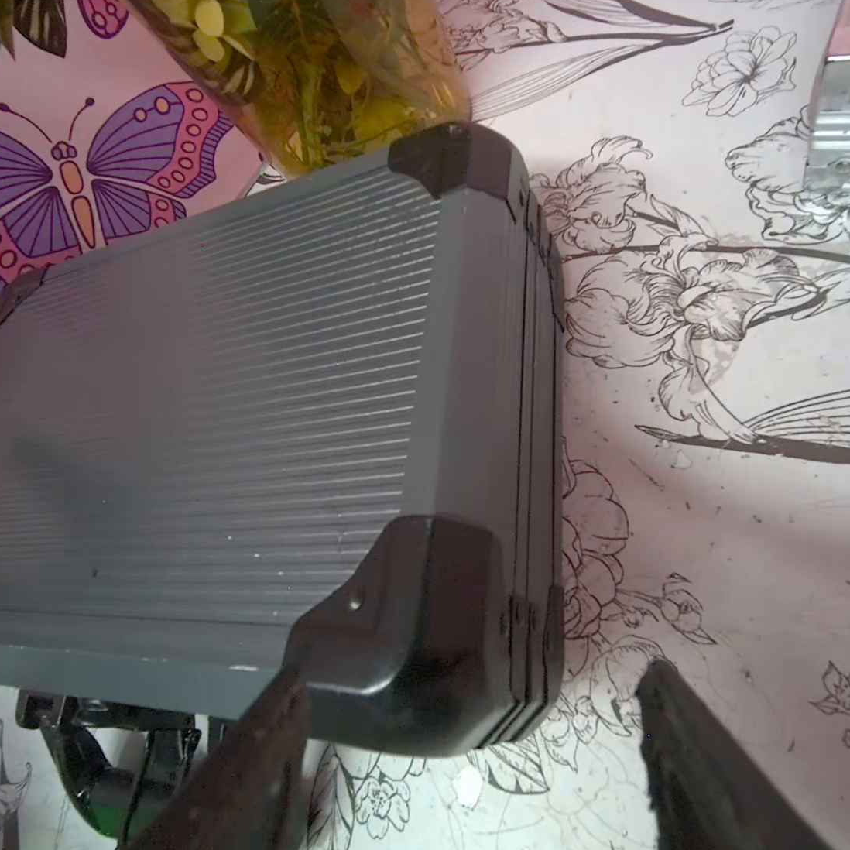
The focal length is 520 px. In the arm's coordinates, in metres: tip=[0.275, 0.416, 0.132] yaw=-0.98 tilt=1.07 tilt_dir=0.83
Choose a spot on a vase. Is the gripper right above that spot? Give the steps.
Vase: pixel (302, 29)
Spot straight below the gripper: (606, 720)
Offset right in the image: about -0.101 m
Offset up in the image: about 0.300 m
Image right, in the arm's axes = (cos(yaw), sin(yaw)) = (cos(-0.98), sin(-0.98)) = (0.557, -0.830)
Image up, in the arm's axes = (-sin(yaw), cos(yaw)) = (0.830, 0.557)
Move = offset right * image right + offset up * image up = -0.101 * (0.557, -0.830) + 0.300 * (0.830, 0.557) = (0.193, 0.251) m
Goal = tip + move = (0.275, 0.416) + (0.193, 0.251) = (0.468, 0.667) m
Distance to move = sqrt(0.193^2 + 0.251^2) = 0.317 m
Lined up (within 0.02 m)? 0.317 >= 0.02, so no
